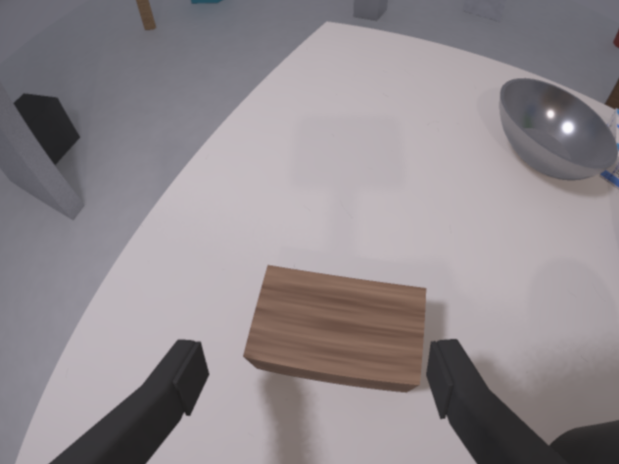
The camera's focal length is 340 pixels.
Prompt: the block seen at (338,330) further from lens than the bowl seen at (555,130)
Write 1 for yes and 0 for no.
Response: 0

Prompt: how far is the bowl seen at (555,130) from the block seen at (338,330) in real life
Tell me briefly.
Response: I'd say 251 mm.

Prompt: Point (575,395) or point (62,162), farther from camera? Tell me briefly.
Response: Point (62,162) is deeper.

Prompt: Which is the more distant of point (36,391) and point (347,199)? Tell me briefly.
Response: The farther one is point (36,391).

Prompt: Please report the distance between the lens and point (273,138). Tell me briefly.
Response: Estimated at 245 mm.

Prompt: Which has the larger distance to the camera, point (476,356) or point (577,204)? Tell me briefly.
Response: Point (577,204) is deeper.

